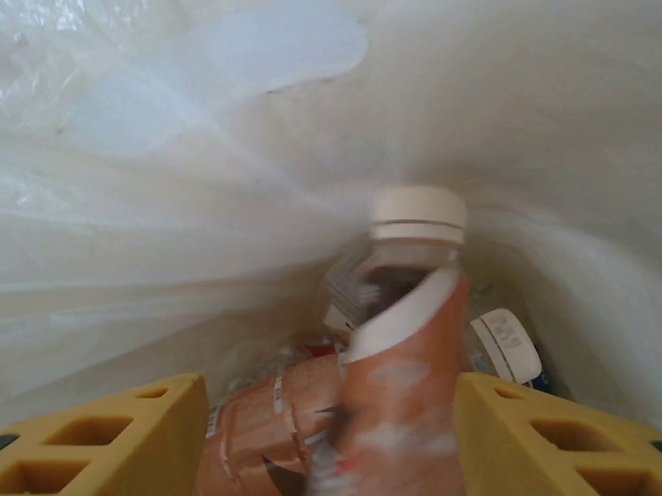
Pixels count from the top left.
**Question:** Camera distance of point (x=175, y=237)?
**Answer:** ~16 centimeters

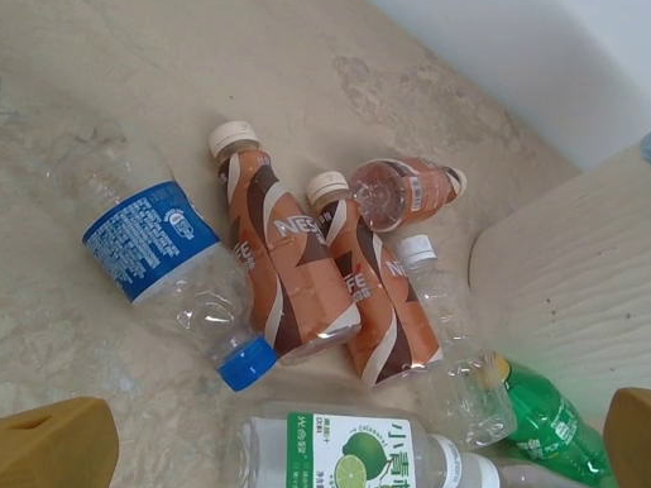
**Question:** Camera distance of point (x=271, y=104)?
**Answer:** ~41 centimeters

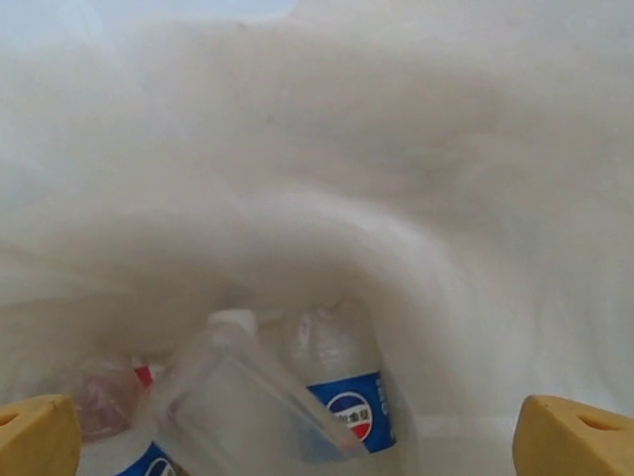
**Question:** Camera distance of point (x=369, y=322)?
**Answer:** ~31 centimeters

